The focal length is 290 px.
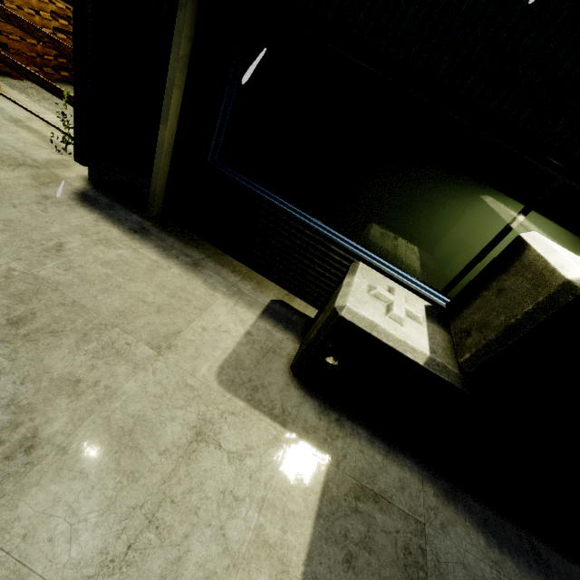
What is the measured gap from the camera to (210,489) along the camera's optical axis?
1.84m

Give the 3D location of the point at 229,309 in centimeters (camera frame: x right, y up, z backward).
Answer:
(-64, -21, -309)

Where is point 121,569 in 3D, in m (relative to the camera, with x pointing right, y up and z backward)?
(-0.84, -1.39, -1.44)

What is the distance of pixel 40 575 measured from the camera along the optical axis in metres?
1.33

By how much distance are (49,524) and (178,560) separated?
2.22 feet

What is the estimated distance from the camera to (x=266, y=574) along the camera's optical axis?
1.66m

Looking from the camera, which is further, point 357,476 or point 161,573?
point 357,476

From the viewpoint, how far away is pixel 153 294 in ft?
9.20

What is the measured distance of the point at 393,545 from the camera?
2059 mm

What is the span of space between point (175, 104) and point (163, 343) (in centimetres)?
245

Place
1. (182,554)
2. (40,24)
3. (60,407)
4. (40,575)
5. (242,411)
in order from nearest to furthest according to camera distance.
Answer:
(40,575) → (182,554) → (60,407) → (242,411) → (40,24)

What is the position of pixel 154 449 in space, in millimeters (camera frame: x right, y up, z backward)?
(-874, -1032, -1871)

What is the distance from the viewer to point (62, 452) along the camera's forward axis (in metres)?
1.67

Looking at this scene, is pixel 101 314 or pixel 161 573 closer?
pixel 161 573

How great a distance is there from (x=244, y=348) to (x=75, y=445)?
1397mm

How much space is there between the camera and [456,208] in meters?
2.81

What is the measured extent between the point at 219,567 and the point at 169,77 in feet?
12.7

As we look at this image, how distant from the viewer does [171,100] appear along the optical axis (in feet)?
9.65

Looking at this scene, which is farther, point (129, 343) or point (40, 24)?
point (40, 24)

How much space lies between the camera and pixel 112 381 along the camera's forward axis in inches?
81.5

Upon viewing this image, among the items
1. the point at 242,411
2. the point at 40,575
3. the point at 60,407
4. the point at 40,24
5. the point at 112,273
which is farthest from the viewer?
the point at 40,24

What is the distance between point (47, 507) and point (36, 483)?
0.14 metres

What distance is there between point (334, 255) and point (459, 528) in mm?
2671
